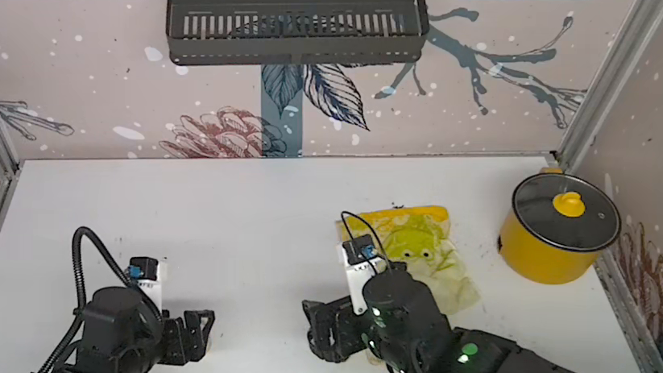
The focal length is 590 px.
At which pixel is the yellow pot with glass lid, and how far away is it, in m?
(555, 226), 0.972 m
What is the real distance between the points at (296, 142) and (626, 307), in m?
0.696
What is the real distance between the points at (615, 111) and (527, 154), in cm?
18.9
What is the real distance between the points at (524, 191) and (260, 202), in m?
0.478
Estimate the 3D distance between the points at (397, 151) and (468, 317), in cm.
42.0
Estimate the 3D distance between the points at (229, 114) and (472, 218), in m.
0.525
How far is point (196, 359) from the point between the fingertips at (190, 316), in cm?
10.1
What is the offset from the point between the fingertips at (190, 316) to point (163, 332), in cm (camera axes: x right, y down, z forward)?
-2.4, 0.3, -10.1
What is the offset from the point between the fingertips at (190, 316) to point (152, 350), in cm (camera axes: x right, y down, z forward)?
-3.4, 2.1, -12.6
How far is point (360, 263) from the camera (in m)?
0.703
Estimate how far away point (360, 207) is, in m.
1.155
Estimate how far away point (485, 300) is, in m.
1.013
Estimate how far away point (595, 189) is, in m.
1.021
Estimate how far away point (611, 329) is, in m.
0.991
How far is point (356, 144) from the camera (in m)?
1.256
